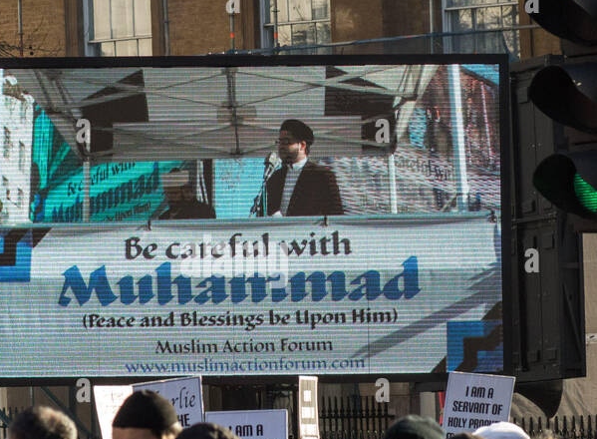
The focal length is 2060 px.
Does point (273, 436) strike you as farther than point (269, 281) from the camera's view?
No

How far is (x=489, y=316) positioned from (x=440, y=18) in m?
11.8

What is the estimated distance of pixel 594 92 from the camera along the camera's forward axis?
795cm

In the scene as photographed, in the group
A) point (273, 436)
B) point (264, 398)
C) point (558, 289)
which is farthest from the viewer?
point (264, 398)

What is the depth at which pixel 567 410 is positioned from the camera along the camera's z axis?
27.5m

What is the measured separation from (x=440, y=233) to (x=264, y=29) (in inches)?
496

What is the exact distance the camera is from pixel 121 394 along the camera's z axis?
1266cm

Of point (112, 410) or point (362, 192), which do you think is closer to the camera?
point (112, 410)

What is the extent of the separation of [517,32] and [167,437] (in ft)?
76.0

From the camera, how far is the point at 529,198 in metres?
20.5

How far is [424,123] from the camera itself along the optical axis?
20688mm

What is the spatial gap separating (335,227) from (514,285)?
1862 millimetres

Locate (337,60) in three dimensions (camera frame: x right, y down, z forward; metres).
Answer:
(0.39, -1.58, 20.59)

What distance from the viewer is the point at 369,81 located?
20.7m

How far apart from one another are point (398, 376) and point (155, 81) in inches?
150

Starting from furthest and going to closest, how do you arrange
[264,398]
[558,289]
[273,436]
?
[264,398], [558,289], [273,436]

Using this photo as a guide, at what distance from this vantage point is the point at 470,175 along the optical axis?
20554 mm

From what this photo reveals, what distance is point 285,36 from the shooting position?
32145 millimetres

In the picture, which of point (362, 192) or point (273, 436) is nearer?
point (273, 436)

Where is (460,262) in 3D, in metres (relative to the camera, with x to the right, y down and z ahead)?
(1.60, 0.43, 20.31)

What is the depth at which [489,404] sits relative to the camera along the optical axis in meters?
14.8

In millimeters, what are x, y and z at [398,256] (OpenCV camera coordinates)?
(982, 369, 20356)

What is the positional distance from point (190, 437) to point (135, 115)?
48.0ft
